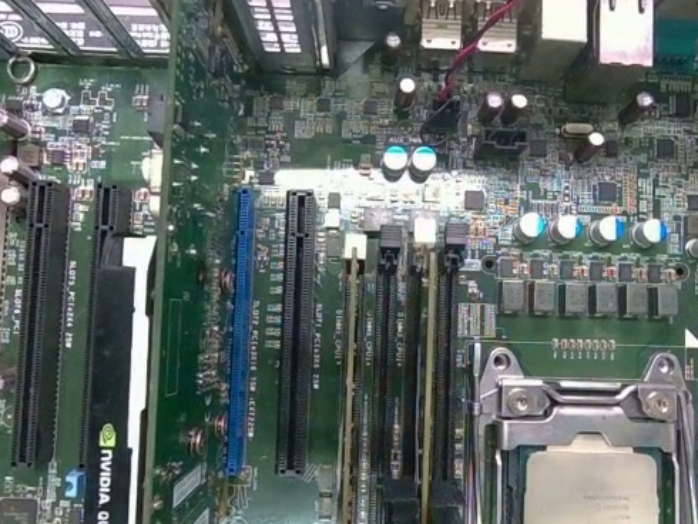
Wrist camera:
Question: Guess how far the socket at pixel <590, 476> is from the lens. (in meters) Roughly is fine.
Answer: Maybe 0.17 meters.

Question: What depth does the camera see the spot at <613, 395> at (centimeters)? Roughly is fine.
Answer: About 18 centimeters.

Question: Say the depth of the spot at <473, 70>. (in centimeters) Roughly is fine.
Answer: About 19 centimeters.

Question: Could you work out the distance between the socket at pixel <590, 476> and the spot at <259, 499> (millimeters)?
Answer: Approximately 106 millimeters.

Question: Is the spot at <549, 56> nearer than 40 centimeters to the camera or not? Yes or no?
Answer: Yes

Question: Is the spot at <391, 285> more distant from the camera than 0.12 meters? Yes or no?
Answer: Yes

